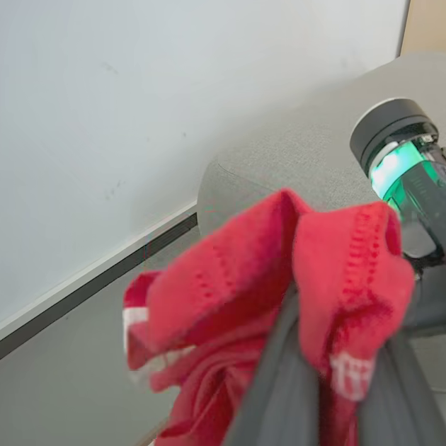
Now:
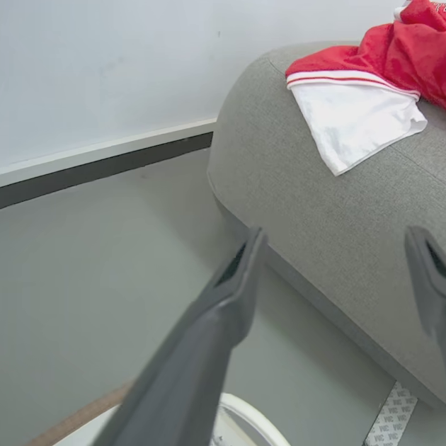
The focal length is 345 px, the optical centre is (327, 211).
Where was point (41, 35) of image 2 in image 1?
[61, 209]
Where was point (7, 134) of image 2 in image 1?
[58, 279]
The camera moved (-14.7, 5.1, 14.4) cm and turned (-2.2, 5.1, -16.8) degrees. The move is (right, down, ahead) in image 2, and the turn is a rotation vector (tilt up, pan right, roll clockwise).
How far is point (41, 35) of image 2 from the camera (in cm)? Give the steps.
Match in image 1: (61, 209)
Lens distortion: too large to triangulate
Depth by eye ≈ 42.6 cm
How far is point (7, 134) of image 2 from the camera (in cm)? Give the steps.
Match in image 1: (58, 279)
Lens distortion: too large to triangulate
Depth by eye ≈ 46.4 cm
